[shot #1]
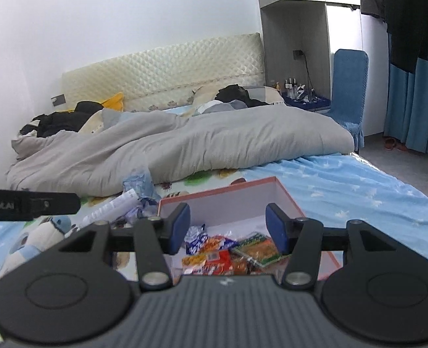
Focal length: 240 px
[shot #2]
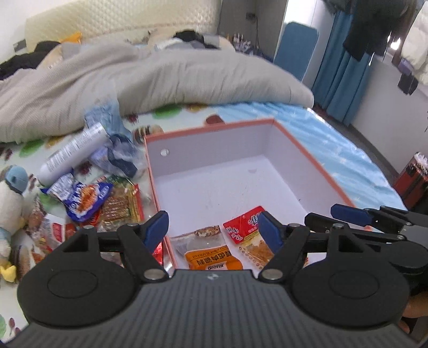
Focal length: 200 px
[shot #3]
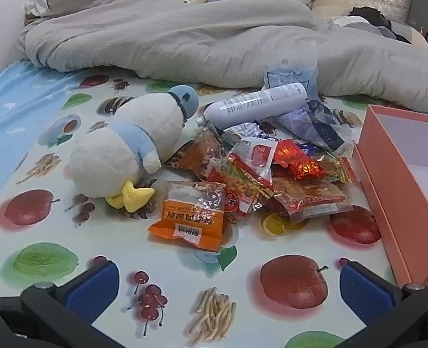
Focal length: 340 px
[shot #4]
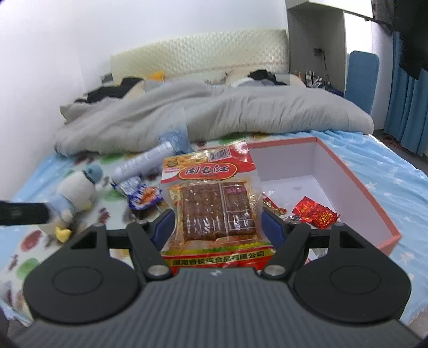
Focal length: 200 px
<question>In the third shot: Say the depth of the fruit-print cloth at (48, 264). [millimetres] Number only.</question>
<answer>390</answer>
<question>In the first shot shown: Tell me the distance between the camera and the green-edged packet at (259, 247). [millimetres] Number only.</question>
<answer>518</answer>
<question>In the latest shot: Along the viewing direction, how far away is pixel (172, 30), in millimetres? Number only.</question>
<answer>1610</answer>
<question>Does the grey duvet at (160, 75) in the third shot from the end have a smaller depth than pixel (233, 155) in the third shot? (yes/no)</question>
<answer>No</answer>
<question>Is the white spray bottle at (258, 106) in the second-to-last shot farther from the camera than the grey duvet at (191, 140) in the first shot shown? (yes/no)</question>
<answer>No</answer>
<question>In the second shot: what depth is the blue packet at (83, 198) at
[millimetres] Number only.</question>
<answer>351</answer>
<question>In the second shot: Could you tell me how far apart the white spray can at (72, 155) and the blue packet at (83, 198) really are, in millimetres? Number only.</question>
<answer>118</answer>
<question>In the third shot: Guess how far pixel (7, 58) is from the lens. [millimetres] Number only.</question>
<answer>1505</answer>
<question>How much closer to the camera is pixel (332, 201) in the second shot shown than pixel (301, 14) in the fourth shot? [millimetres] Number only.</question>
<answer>1092</answer>
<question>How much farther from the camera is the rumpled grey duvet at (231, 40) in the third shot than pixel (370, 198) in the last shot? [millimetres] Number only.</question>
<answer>592</answer>
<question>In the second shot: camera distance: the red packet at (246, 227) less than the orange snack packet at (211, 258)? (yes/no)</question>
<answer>No</answer>
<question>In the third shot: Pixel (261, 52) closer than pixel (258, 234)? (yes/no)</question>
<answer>No</answer>
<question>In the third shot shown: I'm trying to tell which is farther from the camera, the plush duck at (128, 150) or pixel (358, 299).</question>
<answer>plush duck at (128, 150)</answer>
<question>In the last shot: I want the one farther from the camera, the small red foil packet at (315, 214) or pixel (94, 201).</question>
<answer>pixel (94, 201)</answer>
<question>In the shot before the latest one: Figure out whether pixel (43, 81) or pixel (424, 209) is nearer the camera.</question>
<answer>pixel (424, 209)</answer>
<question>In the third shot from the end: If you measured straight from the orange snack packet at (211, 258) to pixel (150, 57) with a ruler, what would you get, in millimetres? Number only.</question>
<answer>798</answer>
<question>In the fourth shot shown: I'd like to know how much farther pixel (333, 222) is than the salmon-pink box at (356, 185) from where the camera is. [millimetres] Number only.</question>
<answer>47</answer>
